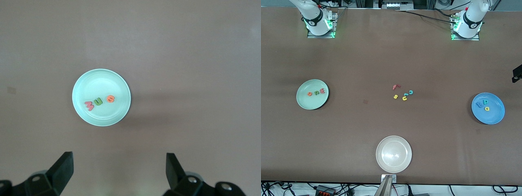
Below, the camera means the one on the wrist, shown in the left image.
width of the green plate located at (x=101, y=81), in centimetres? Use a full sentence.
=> The green plate located at (x=101, y=81) is approximately 20.1 centimetres in width.
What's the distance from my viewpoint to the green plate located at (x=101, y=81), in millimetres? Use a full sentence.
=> The estimated depth of the green plate located at (x=101, y=81) from the camera is 545 millimetres.
